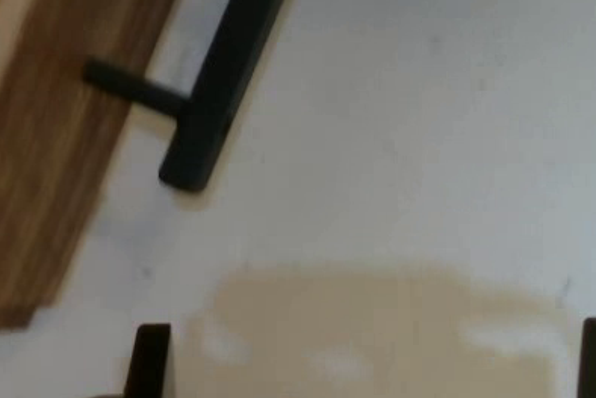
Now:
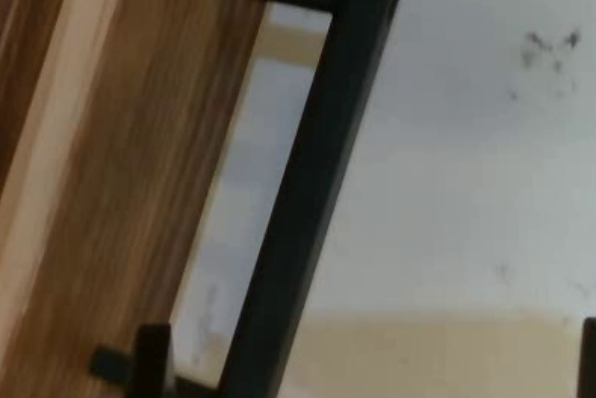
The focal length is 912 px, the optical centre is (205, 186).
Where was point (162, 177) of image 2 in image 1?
out of view
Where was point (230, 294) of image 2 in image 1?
[201, 52]
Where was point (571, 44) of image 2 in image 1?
out of view
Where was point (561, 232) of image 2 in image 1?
[487, 9]
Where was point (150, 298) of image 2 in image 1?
[134, 38]
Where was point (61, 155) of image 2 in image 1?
out of view
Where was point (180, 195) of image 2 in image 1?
out of view
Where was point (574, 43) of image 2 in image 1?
out of view
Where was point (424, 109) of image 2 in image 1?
out of view
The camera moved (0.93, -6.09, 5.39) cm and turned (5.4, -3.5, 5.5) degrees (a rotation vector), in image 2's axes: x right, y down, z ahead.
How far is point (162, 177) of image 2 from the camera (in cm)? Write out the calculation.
Same point in image 1: out of view, so can't triangulate
Depth ≈ 29.3 cm
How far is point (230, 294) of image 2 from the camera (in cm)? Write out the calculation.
Same point in image 1: (201, 52)
Lens distortion: small
Without the rotation = (201, 52) rotated by (-5.4, 3.5, -5.5) degrees = (248, 137)
Shift in y = 137 − 294 = -157 px
Pixels from centre = 137 − 186 = -49 px
Depth = (focal length × move down − pixels from centre × move ahead) / shift = (912 × (-6.09) − (-49) × 5.39) / (-157) = (-5554.08 − (-264.11)) / (-157) = -5289.97 / (-157) = 33.7 cm
